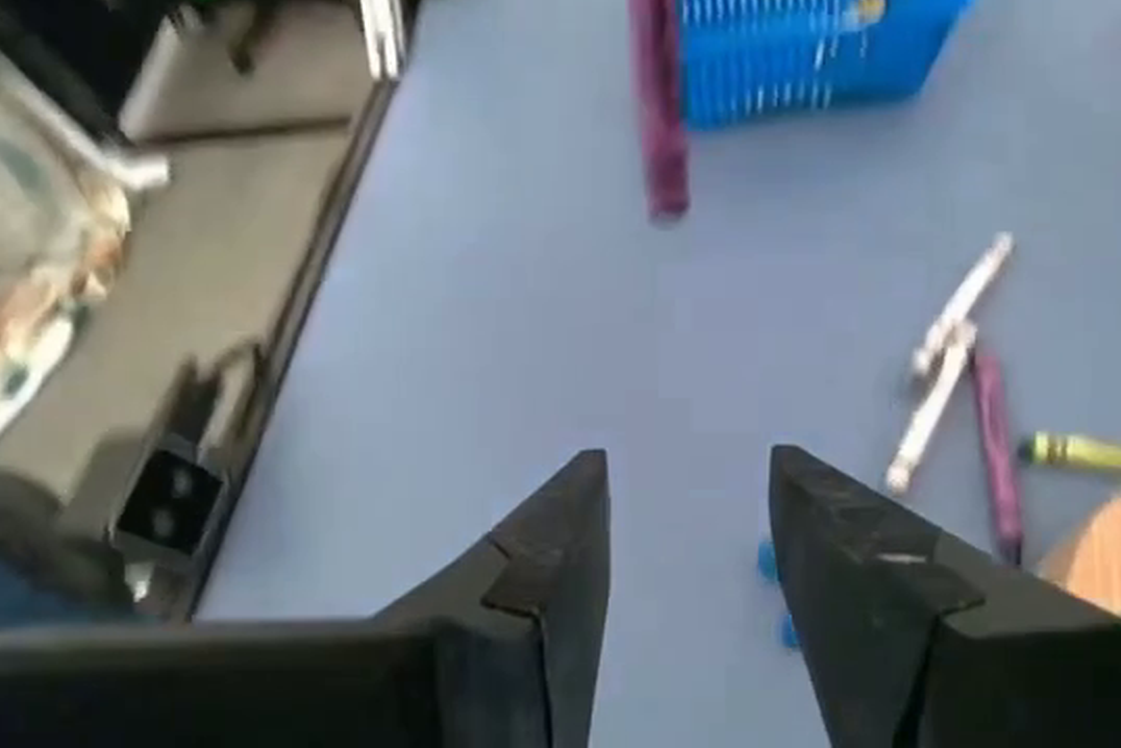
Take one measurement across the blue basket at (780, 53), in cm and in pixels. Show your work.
True size ≈ 12.5 cm
Edges: (682, 63), (932, 63)
Size in pixels = 932 − 682 = 250 px
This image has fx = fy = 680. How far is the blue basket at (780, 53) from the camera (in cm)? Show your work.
Distance from the camera = focal length × true size ÷ size in pixels = 680 × 12.5 ÷ 250 = 34.0 cm
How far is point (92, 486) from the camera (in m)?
0.255
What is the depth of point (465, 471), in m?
0.296
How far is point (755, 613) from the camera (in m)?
0.246
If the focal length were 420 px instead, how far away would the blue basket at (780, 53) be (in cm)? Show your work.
Distance from the camera = focal length × true size ÷ size in pixels = 420 × 12.5 ÷ 250 = 21.0 cm
